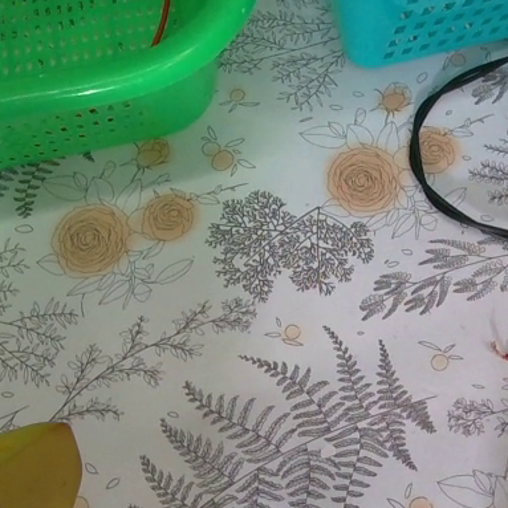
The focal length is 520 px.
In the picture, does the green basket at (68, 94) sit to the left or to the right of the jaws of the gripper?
left
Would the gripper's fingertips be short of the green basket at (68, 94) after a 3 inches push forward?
yes
